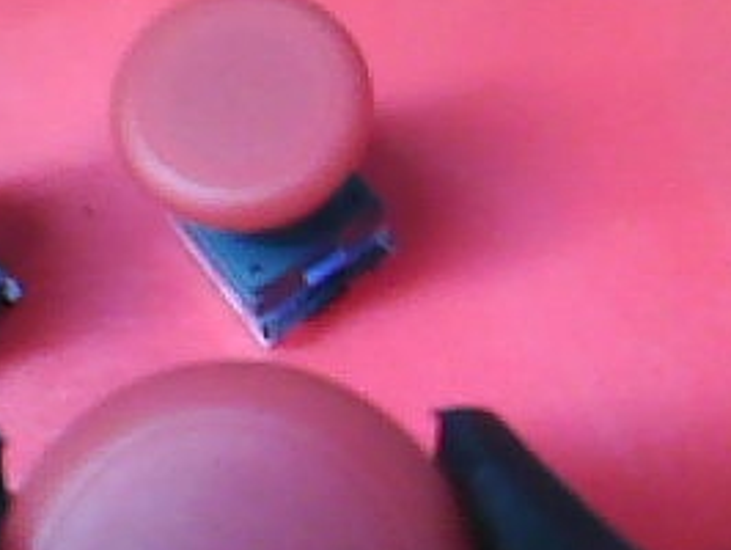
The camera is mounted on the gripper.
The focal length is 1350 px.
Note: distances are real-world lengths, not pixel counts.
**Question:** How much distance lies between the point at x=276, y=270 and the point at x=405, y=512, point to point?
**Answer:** 13.2 centimetres

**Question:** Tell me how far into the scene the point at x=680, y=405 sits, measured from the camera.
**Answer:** 26.0 centimetres

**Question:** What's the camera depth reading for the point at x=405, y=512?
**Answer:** 9.6 centimetres

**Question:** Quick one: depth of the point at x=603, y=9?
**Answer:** 28.5 centimetres

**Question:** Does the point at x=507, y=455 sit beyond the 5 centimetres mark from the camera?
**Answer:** yes

